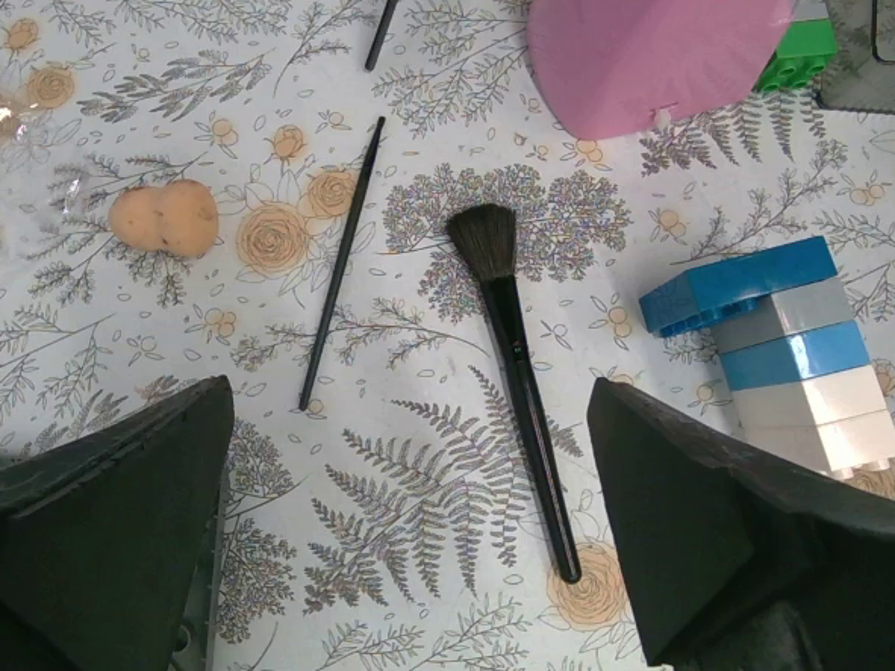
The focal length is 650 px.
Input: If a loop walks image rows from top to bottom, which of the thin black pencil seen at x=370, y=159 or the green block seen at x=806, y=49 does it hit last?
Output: The thin black pencil
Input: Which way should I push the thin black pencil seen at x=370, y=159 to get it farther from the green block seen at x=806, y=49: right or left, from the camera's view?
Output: Left
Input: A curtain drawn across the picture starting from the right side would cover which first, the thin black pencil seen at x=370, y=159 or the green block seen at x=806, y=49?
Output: The green block
